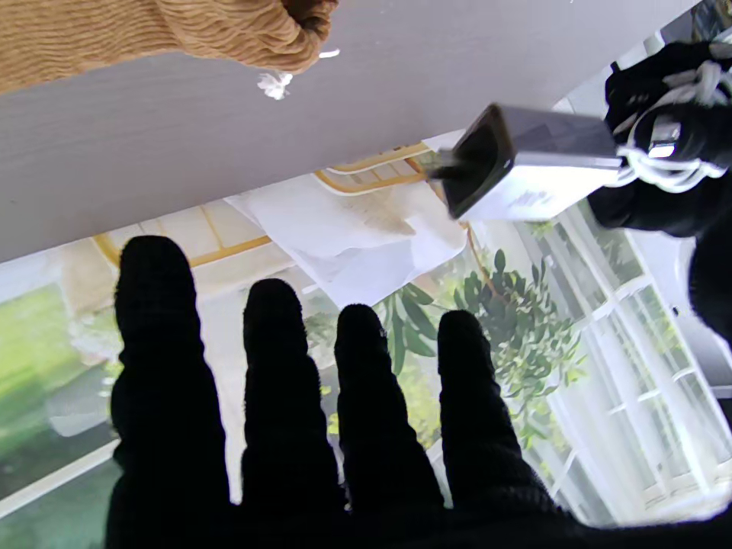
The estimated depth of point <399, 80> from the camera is 43.4 cm.
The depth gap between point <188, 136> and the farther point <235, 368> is 13.8 cm.
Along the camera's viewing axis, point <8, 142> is 24.3 cm out.
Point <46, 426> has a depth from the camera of 38.2 cm.
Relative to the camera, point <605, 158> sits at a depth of 17.0 cm.
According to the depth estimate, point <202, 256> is 49.1 cm from the camera.
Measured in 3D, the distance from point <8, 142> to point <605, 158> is 32.0 cm.
